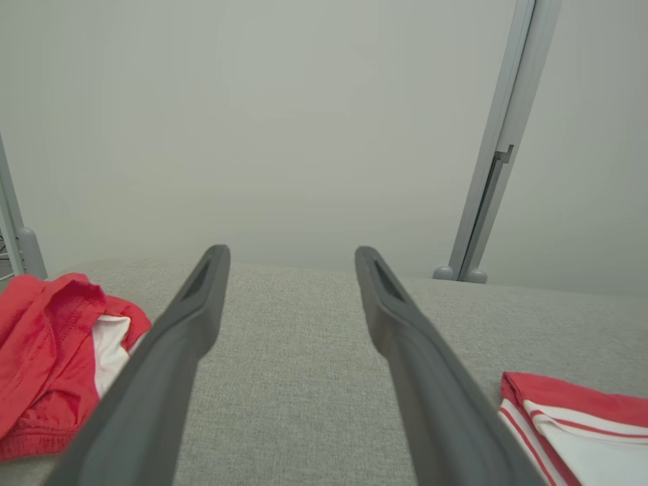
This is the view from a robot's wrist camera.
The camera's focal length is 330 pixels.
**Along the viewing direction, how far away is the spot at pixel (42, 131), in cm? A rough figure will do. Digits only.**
62

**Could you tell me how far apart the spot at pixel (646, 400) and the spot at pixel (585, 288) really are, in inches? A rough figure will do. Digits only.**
23

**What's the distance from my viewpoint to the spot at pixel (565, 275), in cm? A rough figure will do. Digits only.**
72

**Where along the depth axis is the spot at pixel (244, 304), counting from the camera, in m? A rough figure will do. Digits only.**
0.34

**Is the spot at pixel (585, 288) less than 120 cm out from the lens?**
yes

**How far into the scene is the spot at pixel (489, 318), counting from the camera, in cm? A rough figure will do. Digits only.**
35

